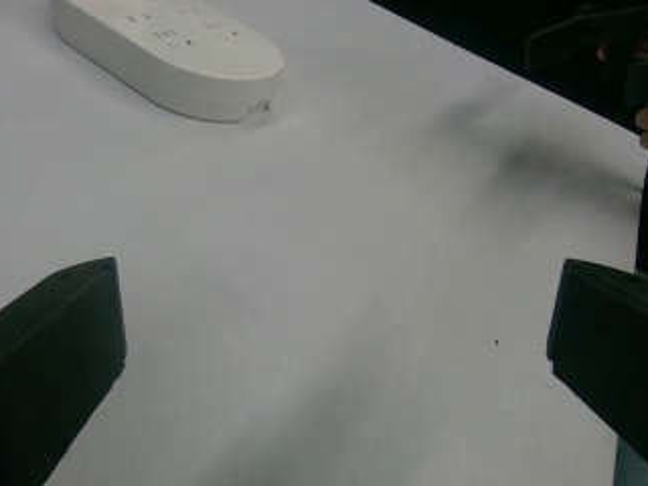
depth from camera for the strip located at x=173, y=53
[A] 16.0 centimetres
[B] 10.0 centimetres
[C] 25.6 centimetres
[C]
please estimate depth for pixel x=71, y=335
[A] 6.7 centimetres
[B] 14.2 centimetres
[C] 3.2 centimetres
[D] 1.5 centimetres
[A]
Depth check: which is nearer the camera, pixel x=511, y=341 or pixel x=231, y=369?
[A] pixel x=511, y=341
[B] pixel x=231, y=369
[B]
